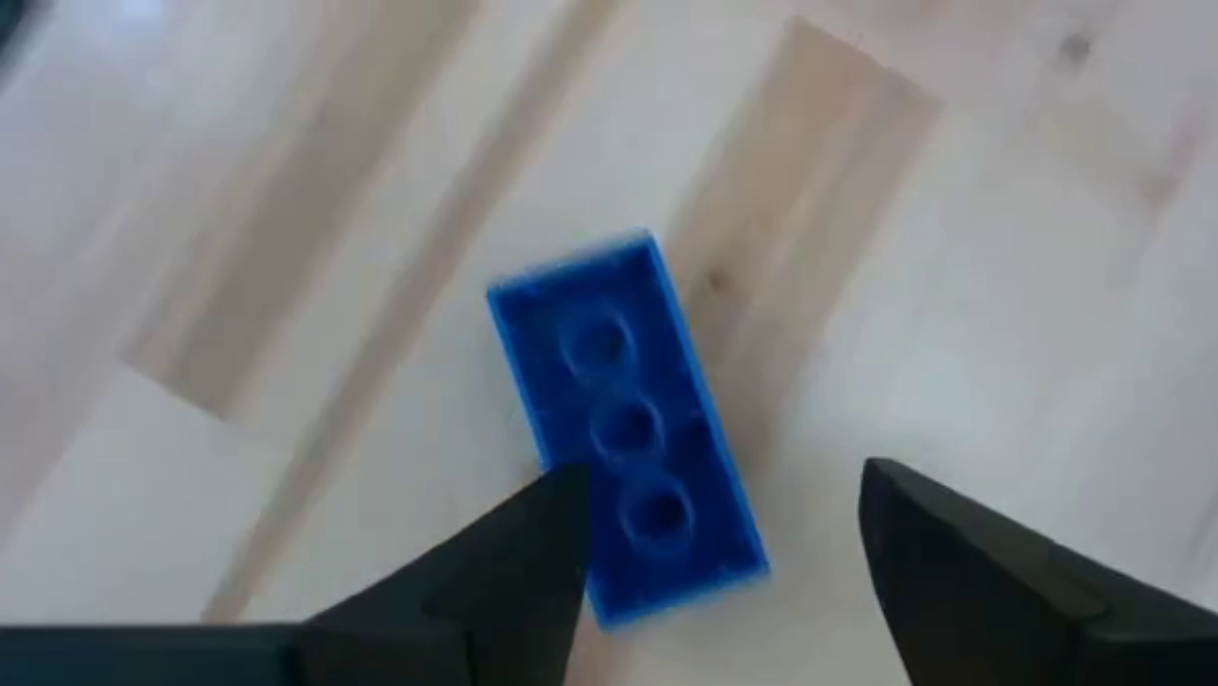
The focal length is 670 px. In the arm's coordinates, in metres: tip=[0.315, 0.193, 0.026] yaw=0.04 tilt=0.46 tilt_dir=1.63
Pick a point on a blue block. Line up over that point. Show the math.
Blue block: at (626, 424)
Going straight down, the gripper lands at: (727, 481)
Error right in the image ≈ -0.018 m
Error up in the image ≈ 0.010 m
Image right, in the arm's axes = (cos(yaw), sin(yaw)) = (cos(0.04), sin(0.04)) = (0.999, 0.040)
Image up, in the arm's axes = (-sin(yaw), cos(yaw)) = (-0.040, 0.999)
Move = error right × image right + error up × image up = -0.018 × (0.999, 0.040) + 0.010 × (-0.040, 0.999) = (-0.018, 0.009) m
Goal = tip + move = (0.315, 0.193) + (-0.018, 0.009) = (0.297, 0.202) m
Length of the move = √((-0.018)² + 0.009²) = 0.02012 m
Lined up already (within 0.02 m)? 0.02012 ≥ 0.02, so no
